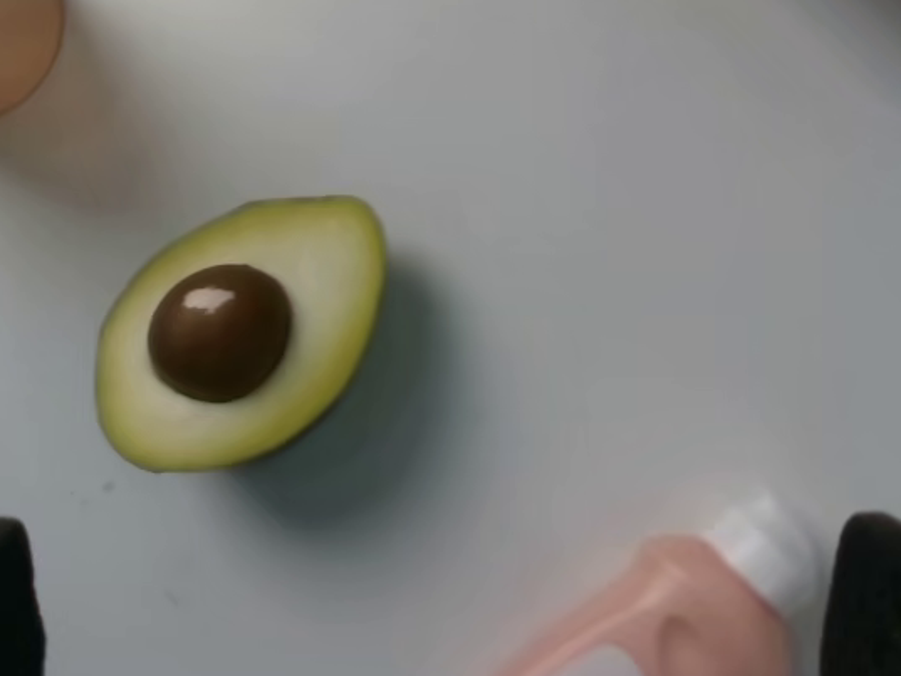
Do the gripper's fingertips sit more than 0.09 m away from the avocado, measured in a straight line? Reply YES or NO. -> YES.
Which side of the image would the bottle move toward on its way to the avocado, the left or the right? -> Left.
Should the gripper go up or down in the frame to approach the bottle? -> Down.
